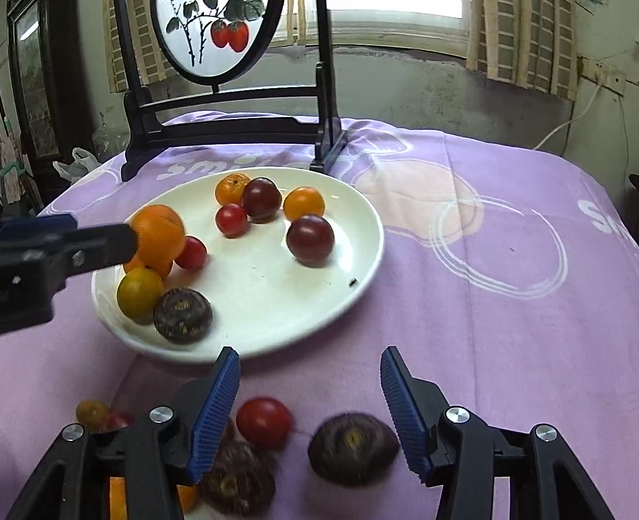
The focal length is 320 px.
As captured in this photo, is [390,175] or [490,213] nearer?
[490,213]

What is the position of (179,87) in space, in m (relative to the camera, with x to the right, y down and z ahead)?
(-0.549, -0.693, 1.040)

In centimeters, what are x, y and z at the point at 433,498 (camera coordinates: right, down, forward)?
(6.2, 12.6, 12.6)

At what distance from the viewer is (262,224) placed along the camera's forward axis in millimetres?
312

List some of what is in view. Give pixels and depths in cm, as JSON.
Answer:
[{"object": "stacked orange", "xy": [158, 234], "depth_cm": 20.8}, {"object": "black wooden stand", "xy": [273, 4], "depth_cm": 26.6}]

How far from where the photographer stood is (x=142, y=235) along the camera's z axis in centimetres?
20.2

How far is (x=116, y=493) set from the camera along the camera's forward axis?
0.351 feet

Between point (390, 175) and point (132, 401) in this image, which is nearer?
point (132, 401)

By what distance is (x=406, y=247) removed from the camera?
27.8 cm

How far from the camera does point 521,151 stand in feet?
1.382

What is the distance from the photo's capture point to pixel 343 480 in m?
0.128

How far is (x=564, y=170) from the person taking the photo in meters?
0.378

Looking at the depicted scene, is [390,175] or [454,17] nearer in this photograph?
[390,175]

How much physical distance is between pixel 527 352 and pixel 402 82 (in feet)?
3.022

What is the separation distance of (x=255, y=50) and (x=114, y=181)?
32.9 centimetres

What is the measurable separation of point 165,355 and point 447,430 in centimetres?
15.6

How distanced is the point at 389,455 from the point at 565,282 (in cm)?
22.3

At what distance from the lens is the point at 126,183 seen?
43.6 cm
